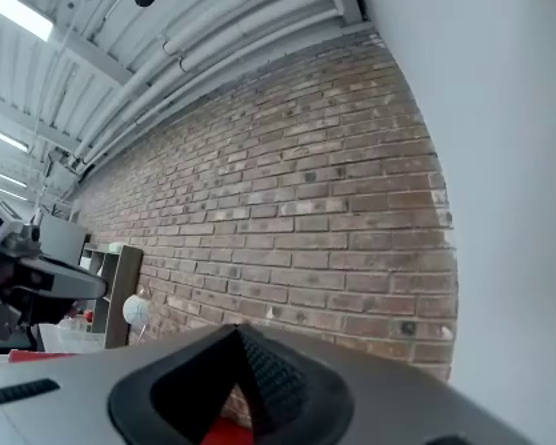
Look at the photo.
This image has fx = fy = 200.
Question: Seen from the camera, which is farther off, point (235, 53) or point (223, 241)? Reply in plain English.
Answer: Point (235, 53) is further.

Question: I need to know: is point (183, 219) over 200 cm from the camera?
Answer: no

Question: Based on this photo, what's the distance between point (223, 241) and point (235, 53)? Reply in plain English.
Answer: 116.9 cm

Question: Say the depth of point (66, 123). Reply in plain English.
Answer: Estimated at 174.5 cm.

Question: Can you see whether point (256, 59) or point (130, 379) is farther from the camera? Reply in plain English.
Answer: Point (256, 59) is further.

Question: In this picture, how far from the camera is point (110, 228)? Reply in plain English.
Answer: Close to 139.0 cm.

